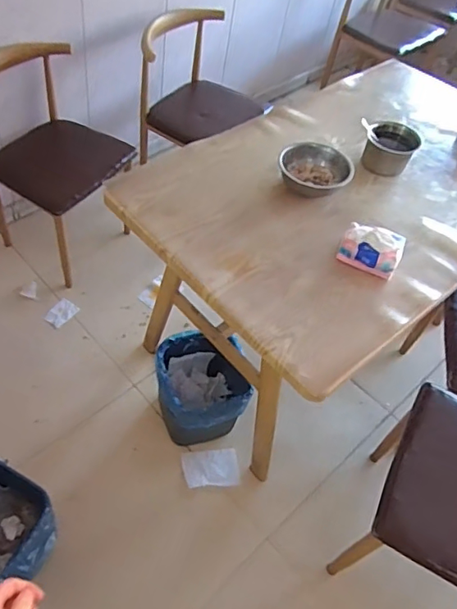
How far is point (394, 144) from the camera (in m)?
1.293
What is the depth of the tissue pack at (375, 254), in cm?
111.0
